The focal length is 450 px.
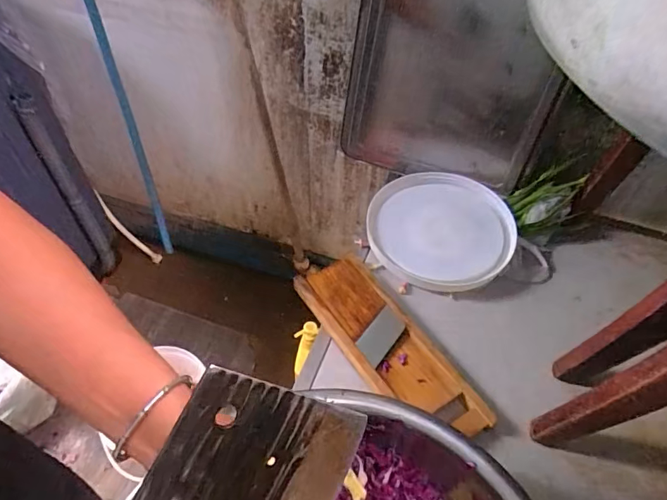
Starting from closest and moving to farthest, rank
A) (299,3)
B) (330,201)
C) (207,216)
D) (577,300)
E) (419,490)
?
(419,490) → (577,300) → (299,3) → (330,201) → (207,216)

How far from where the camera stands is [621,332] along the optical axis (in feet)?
1.623

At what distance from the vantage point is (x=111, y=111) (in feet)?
3.591

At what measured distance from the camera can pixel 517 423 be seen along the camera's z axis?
54.5 centimetres

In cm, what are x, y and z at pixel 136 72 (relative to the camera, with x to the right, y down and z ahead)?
(-42.9, -38.6, 97.5)

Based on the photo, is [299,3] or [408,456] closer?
[408,456]

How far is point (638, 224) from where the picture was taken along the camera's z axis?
79.1 cm

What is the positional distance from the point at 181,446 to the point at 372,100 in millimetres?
756

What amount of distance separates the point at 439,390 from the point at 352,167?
536 millimetres

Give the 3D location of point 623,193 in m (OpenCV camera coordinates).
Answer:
(0.497, -0.097, 0.769)

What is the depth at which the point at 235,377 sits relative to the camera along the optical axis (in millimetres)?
198

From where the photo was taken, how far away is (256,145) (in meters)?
1.003

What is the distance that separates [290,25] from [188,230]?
739 mm

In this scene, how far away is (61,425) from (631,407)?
3.850 ft

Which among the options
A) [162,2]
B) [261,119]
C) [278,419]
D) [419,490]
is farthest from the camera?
[261,119]

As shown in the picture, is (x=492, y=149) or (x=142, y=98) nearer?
(x=492, y=149)

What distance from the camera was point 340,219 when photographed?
3.503ft

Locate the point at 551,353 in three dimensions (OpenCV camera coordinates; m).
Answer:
(0.290, 0.138, 0.596)

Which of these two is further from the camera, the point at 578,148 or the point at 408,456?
the point at 578,148

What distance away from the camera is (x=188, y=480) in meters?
0.192

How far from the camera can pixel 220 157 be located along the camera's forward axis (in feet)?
3.525

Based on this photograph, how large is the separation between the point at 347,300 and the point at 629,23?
46.9cm

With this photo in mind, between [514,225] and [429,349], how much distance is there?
0.263m
